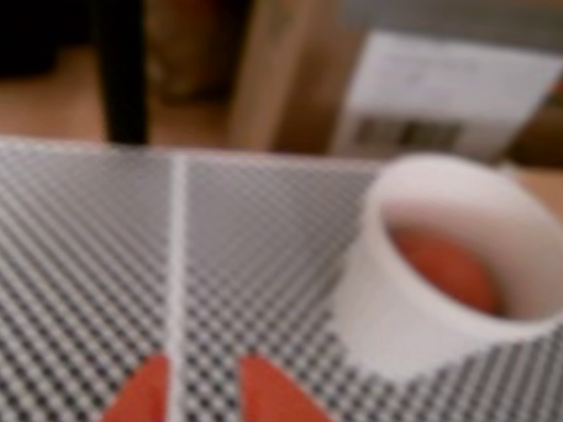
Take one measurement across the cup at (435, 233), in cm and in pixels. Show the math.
True size ≈ 9.2 cm
Opposite edges: (410, 156), (473, 351)
Size in pixels = √((473 - 410)² + (351 - 156)²) = 205 px
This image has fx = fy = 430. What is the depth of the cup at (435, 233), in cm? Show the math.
Depth = focal length · true size / size in pixels = 430 · 9.2 / 205 = 19.3 cm
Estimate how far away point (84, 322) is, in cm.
24.3
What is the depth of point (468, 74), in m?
0.461
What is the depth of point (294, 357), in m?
0.245
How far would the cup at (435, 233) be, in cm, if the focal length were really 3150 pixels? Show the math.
Depth = focal length · true size / size in pixels = 3150 · 9.2 / 205 = 141.4 cm
